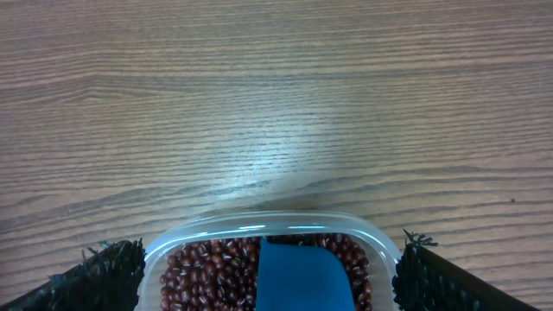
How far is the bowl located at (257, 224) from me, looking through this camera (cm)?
15.2 centimetres
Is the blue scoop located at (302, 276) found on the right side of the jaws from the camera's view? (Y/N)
Y
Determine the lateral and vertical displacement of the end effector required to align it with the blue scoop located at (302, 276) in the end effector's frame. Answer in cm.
Right: 1.5 centimetres; down: 4.7 centimetres
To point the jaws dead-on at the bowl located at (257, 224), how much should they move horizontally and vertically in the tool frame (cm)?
Left: 0.9 centimetres; down: 2.7 centimetres
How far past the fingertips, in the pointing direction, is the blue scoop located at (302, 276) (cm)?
3.4 centimetres
